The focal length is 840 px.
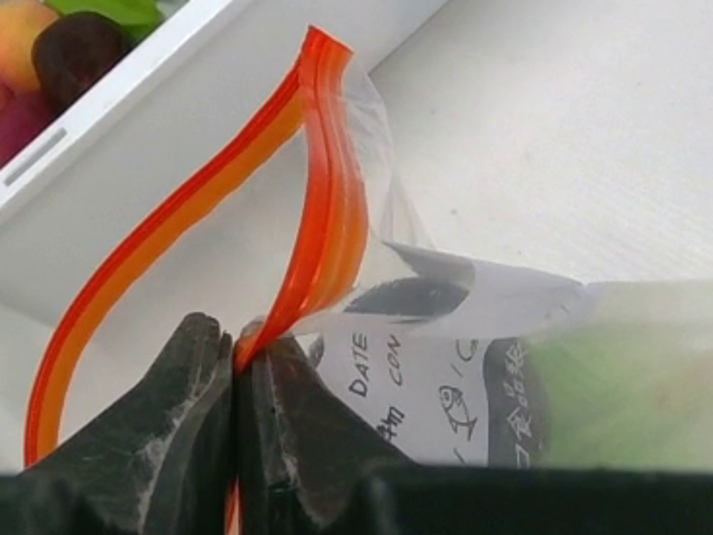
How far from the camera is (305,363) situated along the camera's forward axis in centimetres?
12.4

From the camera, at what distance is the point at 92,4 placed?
57.8 centimetres

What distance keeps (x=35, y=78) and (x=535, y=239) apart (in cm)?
35.1

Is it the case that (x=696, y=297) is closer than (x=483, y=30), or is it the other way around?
(x=696, y=297)

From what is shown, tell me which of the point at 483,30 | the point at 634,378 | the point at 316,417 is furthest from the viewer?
the point at 483,30

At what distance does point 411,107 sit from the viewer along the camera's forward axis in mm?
499

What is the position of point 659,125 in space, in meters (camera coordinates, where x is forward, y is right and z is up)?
(0.442, 0.151, 0.073)

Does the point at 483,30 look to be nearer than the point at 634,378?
No

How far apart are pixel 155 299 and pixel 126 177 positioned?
0.102 m

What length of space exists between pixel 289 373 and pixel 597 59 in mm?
400

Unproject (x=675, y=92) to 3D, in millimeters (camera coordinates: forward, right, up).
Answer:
(447, 161, 90)

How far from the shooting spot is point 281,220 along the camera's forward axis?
1.615 feet

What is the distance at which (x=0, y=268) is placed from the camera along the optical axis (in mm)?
406

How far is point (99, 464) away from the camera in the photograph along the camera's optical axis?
83 mm

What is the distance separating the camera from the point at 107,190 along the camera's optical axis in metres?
0.418

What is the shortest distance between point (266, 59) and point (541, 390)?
21.2 centimetres

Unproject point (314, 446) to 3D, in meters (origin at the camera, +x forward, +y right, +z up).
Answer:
(0.092, -0.005, -0.019)

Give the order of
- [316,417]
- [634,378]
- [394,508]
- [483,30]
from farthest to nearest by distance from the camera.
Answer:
[483,30]
[634,378]
[316,417]
[394,508]

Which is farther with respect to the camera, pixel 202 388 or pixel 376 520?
pixel 202 388

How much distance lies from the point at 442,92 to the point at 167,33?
182 mm

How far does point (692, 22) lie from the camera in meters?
0.461

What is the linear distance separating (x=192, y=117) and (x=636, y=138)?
22.7cm

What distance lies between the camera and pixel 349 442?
0.093 metres
